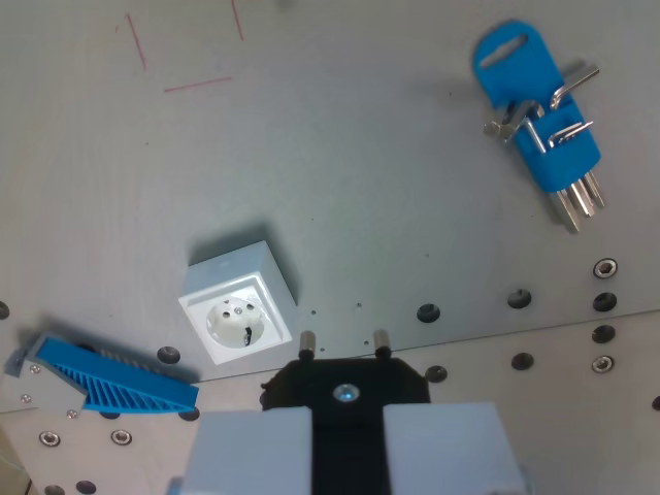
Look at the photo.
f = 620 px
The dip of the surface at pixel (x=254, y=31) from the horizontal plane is 0°.
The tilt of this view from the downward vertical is 29°.
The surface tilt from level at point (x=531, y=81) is 3°.
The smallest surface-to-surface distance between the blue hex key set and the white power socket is 6.3 in.
